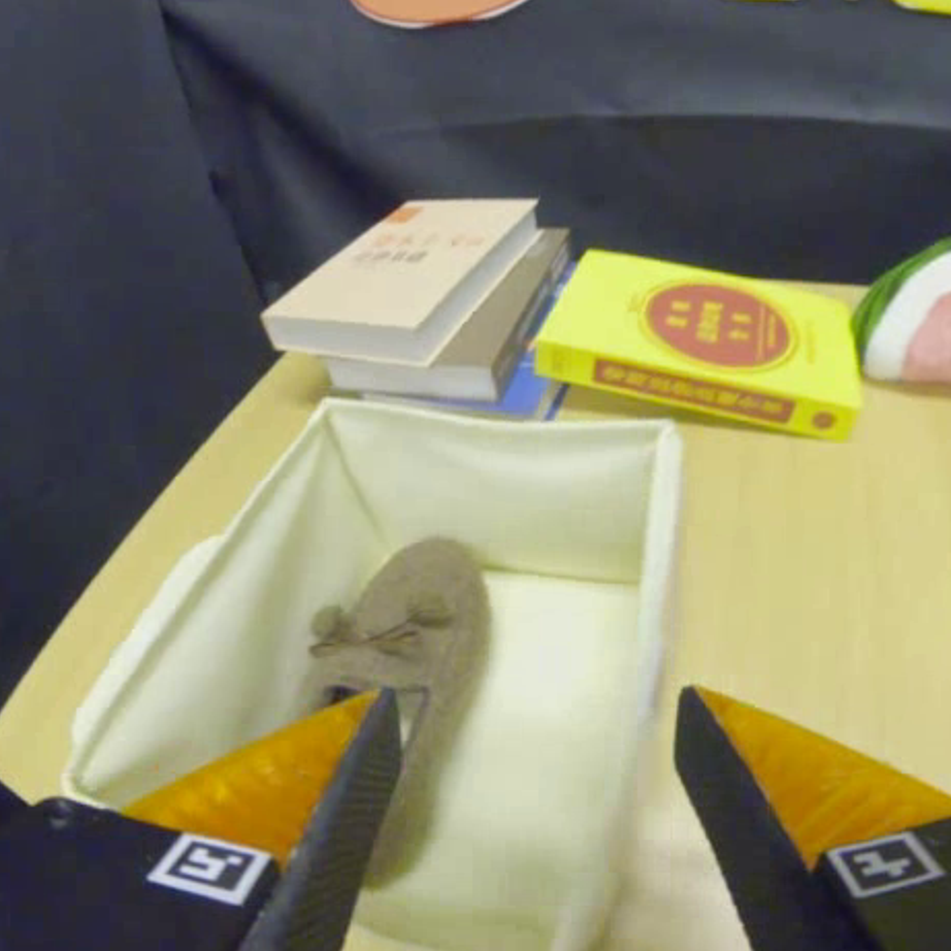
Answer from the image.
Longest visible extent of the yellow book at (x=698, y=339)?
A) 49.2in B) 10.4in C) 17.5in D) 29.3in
B)
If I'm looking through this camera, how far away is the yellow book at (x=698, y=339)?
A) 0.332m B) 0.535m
B)
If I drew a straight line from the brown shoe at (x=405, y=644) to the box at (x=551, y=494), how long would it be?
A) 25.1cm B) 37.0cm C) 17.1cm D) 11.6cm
D)
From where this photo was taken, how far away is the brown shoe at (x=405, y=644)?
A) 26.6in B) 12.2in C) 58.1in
B)
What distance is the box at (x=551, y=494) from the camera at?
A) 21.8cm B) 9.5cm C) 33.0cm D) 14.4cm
C)
